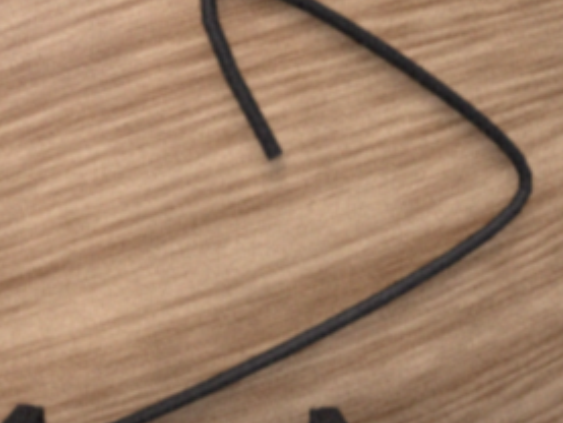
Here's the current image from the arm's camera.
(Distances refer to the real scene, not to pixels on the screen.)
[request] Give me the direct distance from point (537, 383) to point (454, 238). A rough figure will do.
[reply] roughly 9 centimetres
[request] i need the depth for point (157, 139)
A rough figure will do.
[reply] roughly 22 centimetres
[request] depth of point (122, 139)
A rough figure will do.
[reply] roughly 21 centimetres
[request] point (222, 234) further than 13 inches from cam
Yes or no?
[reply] no
